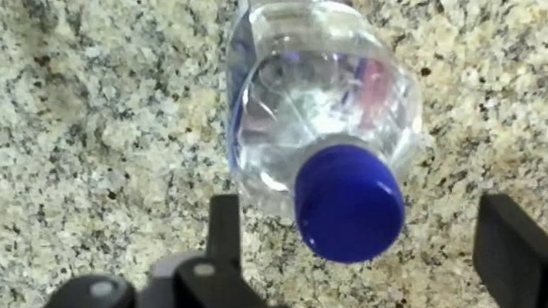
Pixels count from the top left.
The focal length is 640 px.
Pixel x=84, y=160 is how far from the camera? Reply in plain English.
In this image, the depth of pixel x=84, y=160 is roughly 36.0cm.
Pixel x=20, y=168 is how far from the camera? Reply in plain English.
In this image, the depth of pixel x=20, y=168 is roughly 35.9cm.
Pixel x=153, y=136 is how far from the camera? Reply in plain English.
In this image, the depth of pixel x=153, y=136 is roughly 35.7cm.
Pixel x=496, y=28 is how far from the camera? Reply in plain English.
In this image, the depth of pixel x=496, y=28 is roughly 34.5cm.
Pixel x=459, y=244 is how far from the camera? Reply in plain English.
In this image, the depth of pixel x=459, y=244 is roughly 40.3cm.
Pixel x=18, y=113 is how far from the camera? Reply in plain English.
In this image, the depth of pixel x=18, y=113 is roughly 34.5cm.
